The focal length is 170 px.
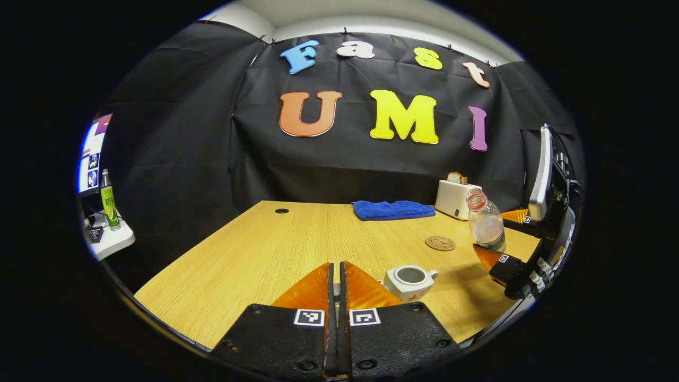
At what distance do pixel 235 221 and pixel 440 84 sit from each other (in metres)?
1.210

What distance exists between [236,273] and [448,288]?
377 millimetres

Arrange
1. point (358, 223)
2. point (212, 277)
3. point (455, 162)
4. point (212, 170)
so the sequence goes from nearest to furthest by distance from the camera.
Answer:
point (212, 277) → point (358, 223) → point (212, 170) → point (455, 162)

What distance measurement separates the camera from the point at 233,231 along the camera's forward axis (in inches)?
15.57

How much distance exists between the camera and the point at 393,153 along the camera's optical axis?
71.6 centimetres

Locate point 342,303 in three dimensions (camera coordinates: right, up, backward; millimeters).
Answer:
(3, -75, -82)

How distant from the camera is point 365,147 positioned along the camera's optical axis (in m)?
0.719

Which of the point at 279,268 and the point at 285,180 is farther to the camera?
the point at 285,180

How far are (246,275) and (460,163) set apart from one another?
97.8 centimetres

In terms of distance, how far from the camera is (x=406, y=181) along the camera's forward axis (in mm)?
733

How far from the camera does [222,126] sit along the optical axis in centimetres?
62.4

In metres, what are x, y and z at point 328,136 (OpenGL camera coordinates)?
(-0.043, 0.293, -0.718)

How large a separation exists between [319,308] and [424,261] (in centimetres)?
31.8

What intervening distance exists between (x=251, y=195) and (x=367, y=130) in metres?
0.656

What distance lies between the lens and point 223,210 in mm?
697

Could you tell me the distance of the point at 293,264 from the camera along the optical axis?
0.294 metres

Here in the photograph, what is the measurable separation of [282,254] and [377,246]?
0.221 m

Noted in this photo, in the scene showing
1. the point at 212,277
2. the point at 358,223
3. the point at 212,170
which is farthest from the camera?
the point at 212,170

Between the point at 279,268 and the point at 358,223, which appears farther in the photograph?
the point at 358,223

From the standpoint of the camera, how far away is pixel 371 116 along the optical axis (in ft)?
2.296

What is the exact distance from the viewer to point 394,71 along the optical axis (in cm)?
63.8

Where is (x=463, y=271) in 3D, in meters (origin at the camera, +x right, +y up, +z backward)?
(0.264, -0.184, -0.244)

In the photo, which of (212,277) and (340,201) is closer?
(212,277)
